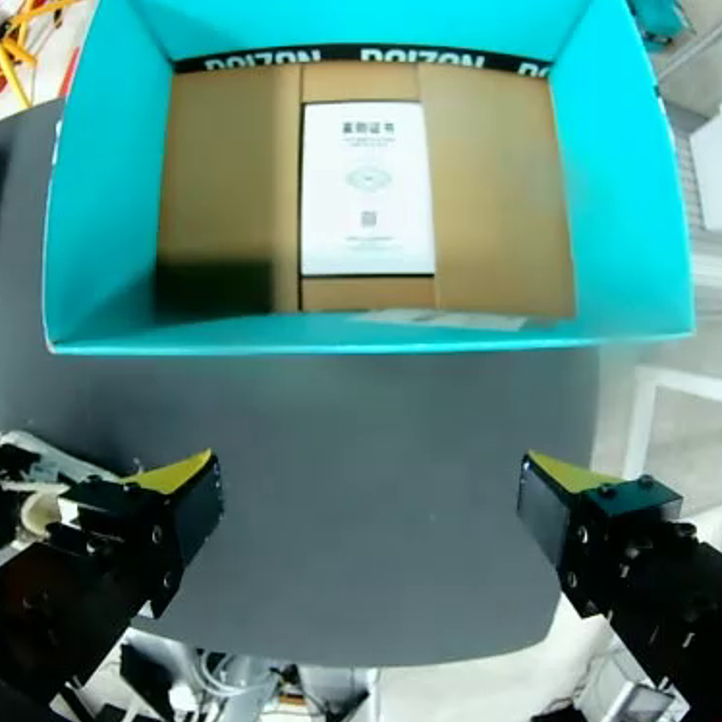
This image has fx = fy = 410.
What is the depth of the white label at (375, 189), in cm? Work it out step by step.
Physical size ≈ 11.2 cm
Edges: (302, 189), (429, 189)
Size in the image = 429 − 302 = 127 px
Depth = focal length × physical size ÷ size in the image = 410 × 11.2 ÷ 127 = 36.2 cm
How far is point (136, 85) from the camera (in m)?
0.264
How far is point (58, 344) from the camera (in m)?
0.195
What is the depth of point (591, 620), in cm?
112.1
